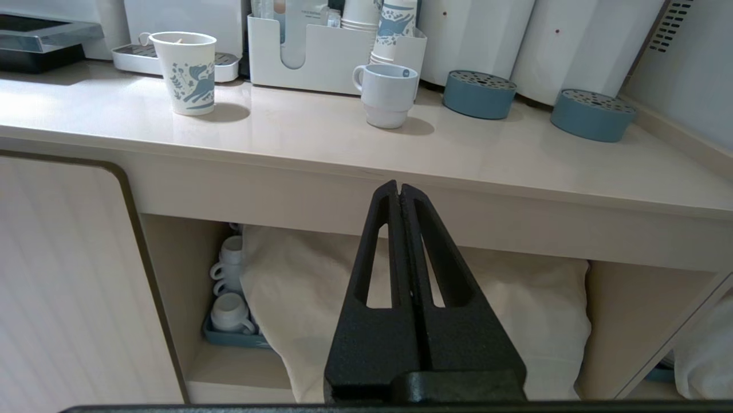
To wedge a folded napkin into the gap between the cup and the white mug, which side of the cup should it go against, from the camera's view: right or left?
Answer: Left.
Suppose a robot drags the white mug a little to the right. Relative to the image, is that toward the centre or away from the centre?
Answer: Toward the centre.
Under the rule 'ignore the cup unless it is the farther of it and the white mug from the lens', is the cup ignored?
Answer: Yes.
